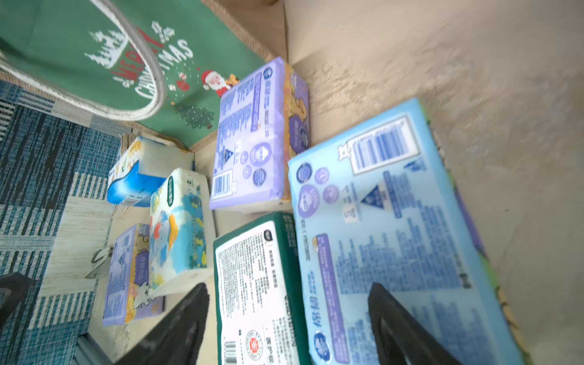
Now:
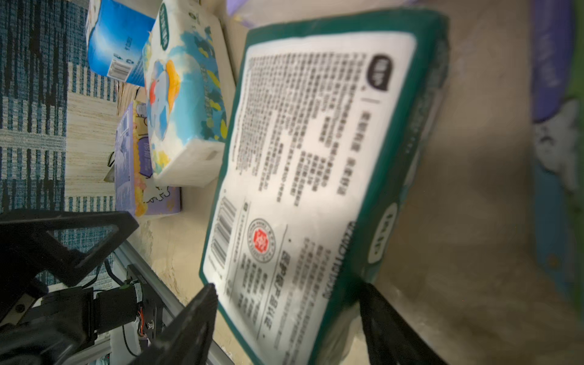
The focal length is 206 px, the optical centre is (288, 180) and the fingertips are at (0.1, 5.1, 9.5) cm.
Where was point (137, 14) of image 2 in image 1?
[152, 177]
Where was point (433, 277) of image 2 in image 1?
out of view
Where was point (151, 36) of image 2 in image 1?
[159, 191]
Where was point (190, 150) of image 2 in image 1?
[180, 276]
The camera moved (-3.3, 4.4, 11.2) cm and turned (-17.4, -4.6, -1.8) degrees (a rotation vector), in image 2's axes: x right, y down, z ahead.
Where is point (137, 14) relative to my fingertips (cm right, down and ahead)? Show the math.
Match in image 1: (152, 177)
Lens distortion: small, but non-square pixels can throw off triangulation
Depth by eye ≈ 19.8 cm
Right of the camera ≈ -14.7 cm
Down from the camera ≈ -15.0 cm
Offset = (right, down, depth) − fingertips = (-14.7, -15.0, 19.8) − (0.1, 5.1, 9.5) = (-14.8, -20.1, 10.3) cm
Between the fingers? no
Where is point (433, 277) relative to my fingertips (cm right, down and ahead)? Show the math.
Match in image 1: out of view, so can't triangulate
Depth by eye ≈ 9.6 cm
Right of the camera ≈ 6.8 cm
Down from the camera ≈ 4.2 cm
Offset = (right, down, depth) − fingertips = (6.8, 4.2, 9.6) − (0.1, 5.1, 9.5) = (6.7, -0.9, 0.1) cm
Between the fingers? no
